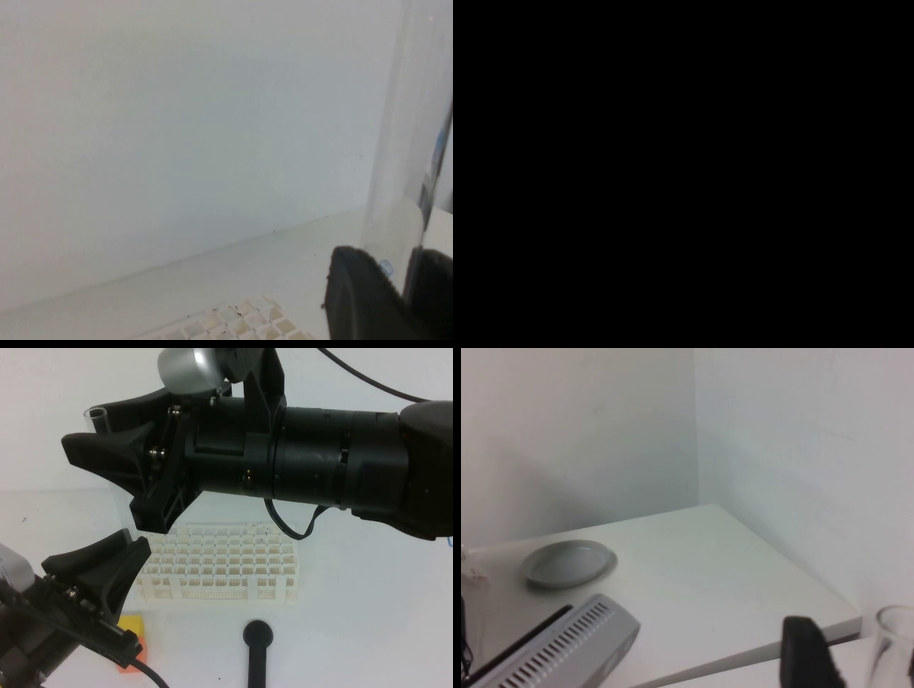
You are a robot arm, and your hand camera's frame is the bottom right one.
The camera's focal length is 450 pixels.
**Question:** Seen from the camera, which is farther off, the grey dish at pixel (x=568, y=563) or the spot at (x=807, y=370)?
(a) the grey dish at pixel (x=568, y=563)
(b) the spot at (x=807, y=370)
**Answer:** a

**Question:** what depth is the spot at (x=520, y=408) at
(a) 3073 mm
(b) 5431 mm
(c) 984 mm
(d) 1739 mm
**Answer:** c

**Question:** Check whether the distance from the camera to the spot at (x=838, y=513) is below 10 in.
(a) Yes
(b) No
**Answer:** b

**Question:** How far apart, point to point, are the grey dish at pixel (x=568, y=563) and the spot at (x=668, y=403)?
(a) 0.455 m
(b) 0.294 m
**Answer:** a

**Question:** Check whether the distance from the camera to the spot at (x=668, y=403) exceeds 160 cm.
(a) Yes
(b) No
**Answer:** b

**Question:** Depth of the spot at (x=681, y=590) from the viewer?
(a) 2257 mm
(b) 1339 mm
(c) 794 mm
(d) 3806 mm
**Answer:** c

